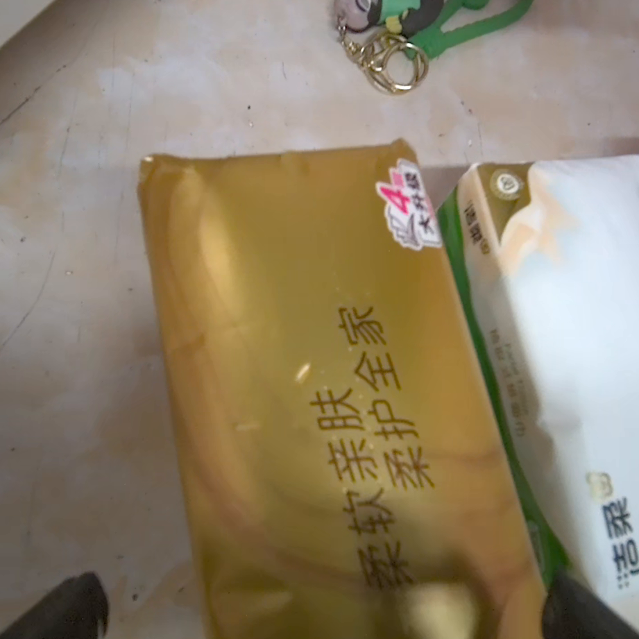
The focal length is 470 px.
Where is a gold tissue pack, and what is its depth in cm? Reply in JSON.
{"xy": [366, 563], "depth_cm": 9.8}
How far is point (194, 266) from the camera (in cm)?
11.1
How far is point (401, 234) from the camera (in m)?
0.120
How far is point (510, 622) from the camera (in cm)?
10.0
